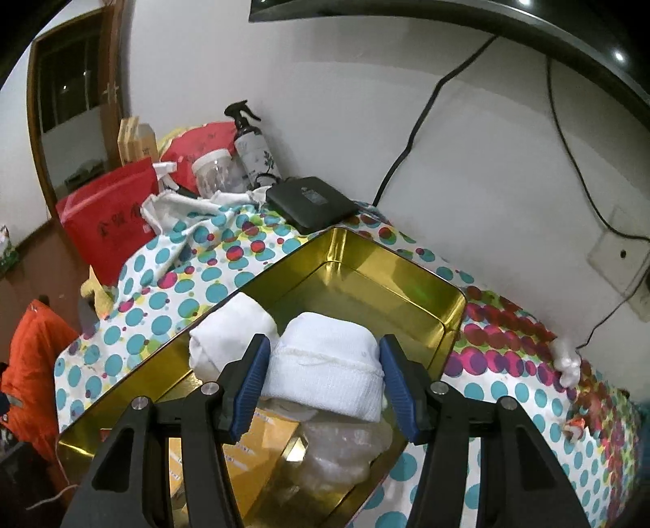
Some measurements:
<question>In this picture, how far from the camera is the gold tin @ column 365, row 247? A rough figure will do.</question>
<answer>Roughly 25 centimetres.</answer>
<question>From the camera's point of view, is the spot at pixel column 450, row 206 more than 20 centimetres away? Reply YES or NO.</question>
<answer>YES</answer>
<question>Does the spot at pixel column 489, row 274 or the spot at pixel column 386, row 446 sit farther from the camera?</question>
<answer>The spot at pixel column 489, row 274 is deeper.</answer>
<question>Determine the distance from the spot at pixel column 360, row 471 to the gold tin @ column 365, row 247. A rough figure will do.</question>
<answer>Somewhere around 20 centimetres.</answer>
<question>What is the direct line distance between the spot at pixel column 355, row 158 and the spot at pixel column 386, row 446? A rough figure will do.</question>
<answer>That's roughly 35 centimetres.</answer>
<question>Out of the spot at pixel column 355, row 158 and the spot at pixel column 360, row 471, which one is the farther away?</question>
<answer>Probably the spot at pixel column 355, row 158.</answer>
<question>How far away does the spot at pixel column 330, row 160 sit from the point where this was shot? A rough figure will do.</question>
<answer>37 centimetres, roughly.</answer>
